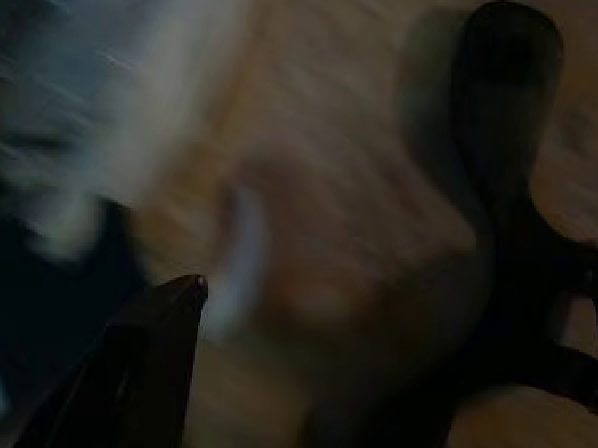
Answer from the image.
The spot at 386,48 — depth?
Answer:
Roughly 13.6 centimeters.
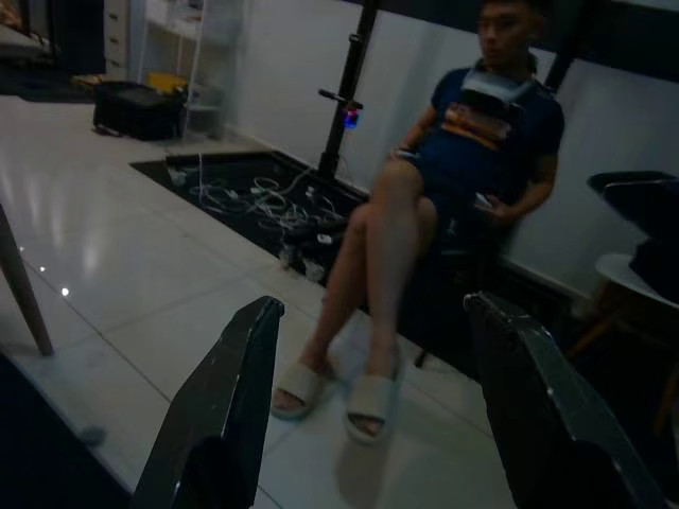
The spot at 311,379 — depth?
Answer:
Roughly 110.0 centimeters.
